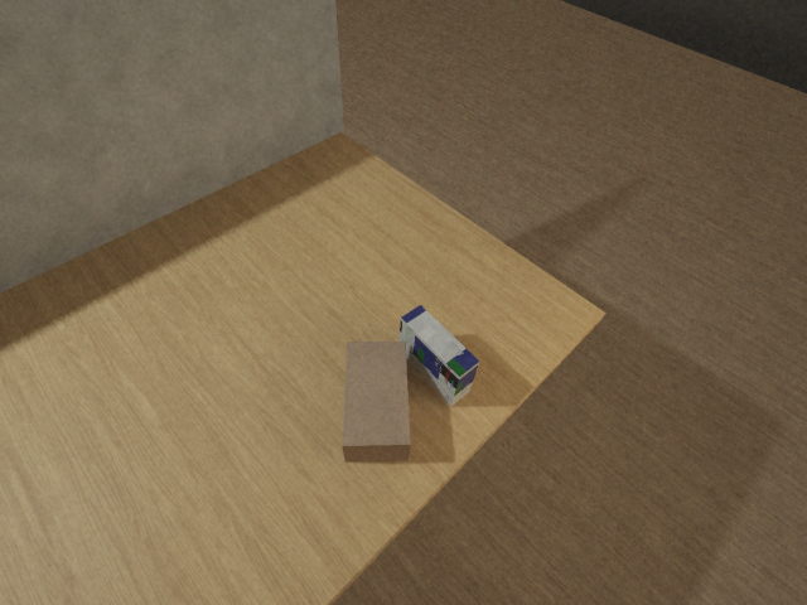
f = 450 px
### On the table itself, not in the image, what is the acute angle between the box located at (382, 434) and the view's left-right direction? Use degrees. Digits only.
88

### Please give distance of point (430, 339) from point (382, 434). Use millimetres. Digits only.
174

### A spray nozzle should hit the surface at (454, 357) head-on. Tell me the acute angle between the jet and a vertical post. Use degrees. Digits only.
0

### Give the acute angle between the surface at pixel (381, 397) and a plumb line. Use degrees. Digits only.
90

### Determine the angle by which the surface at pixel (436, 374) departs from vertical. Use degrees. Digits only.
0

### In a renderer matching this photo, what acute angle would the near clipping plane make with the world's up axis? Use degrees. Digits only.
53

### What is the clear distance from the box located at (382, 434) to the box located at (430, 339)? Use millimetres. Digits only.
8

